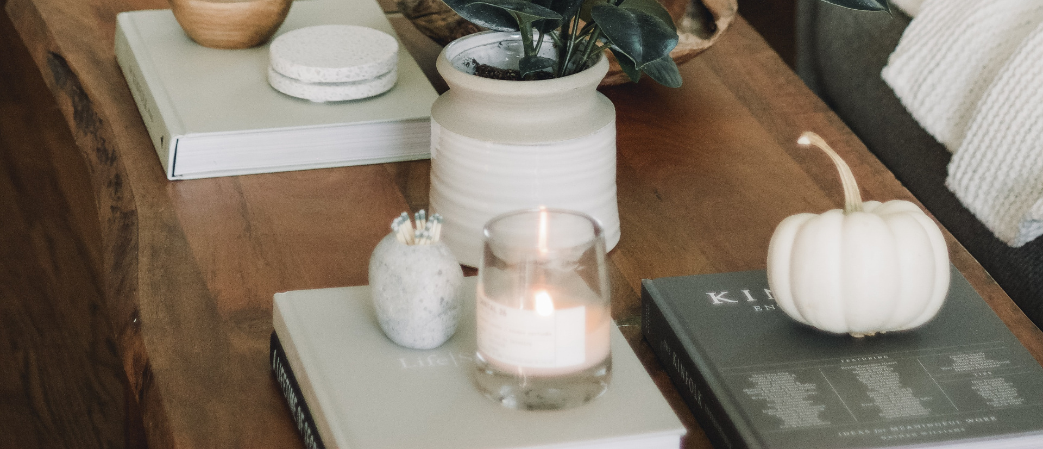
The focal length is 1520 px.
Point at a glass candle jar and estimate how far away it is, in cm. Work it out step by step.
Pixel: (542, 310)
Endpoints: (542, 208), (542, 409)
Apparent size = 409 - 208 = 201 px
Physical size: about 11.7 cm
Distance = focal length * physical size / apparent size = 1520 * 11.7 / 201 = 88.5 cm
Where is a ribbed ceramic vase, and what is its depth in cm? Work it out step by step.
Pixel: (519, 144)
Endpoints: (433, 106), (614, 188)
Apparent size = sqrt((614 - 433)^2 + (188 - 106)^2) = 199 px
Physical size: about 14.1 cm
Distance = focal length * physical size / apparent size = 1520 * 14.1 / 199 = 107.7 cm
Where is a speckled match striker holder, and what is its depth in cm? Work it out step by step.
Pixel: (415, 291)
Endpoints: (393, 233), (433, 347)
Apparent size = sqrt((433 - 393)^2 + (347 - 233)^2) = 121 px
Physical size: about 7.5 cm
Distance = focal length * physical size / apparent size = 1520 * 7.5 / 121 = 94.2 cm
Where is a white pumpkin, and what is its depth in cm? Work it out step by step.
Pixel: (858, 262)
Endpoints: (768, 248), (947, 279)
Apparent size = sqrt((947 - 768)^2 + (279 - 248)^2) = 182 px
Physical size: about 11.7 cm
Distance = focal length * physical size / apparent size = 1520 * 11.7 / 182 = 97.7 cm
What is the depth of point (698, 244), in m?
1.185
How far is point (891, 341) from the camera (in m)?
0.993
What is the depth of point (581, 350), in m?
0.894
